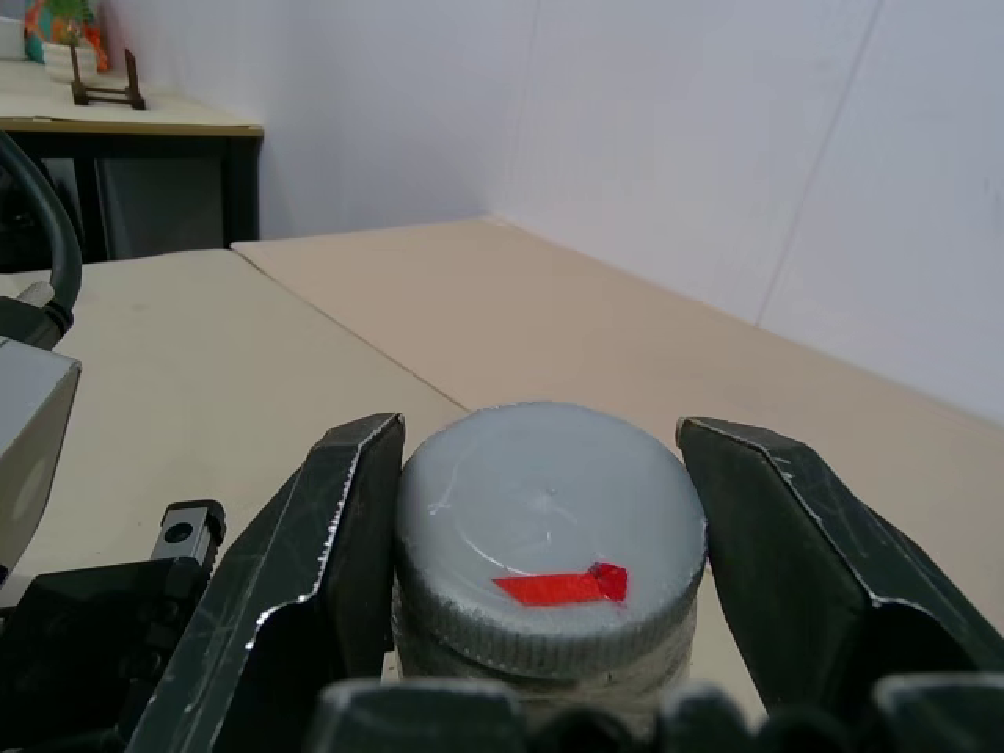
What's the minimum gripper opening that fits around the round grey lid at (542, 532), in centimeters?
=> approximately 4.0 cm
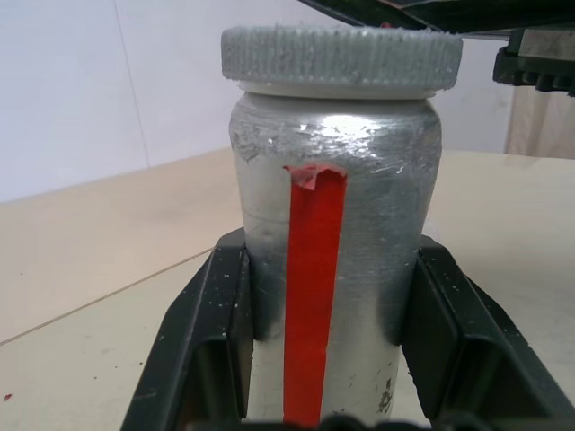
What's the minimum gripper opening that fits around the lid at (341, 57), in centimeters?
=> approximately 1.1 cm
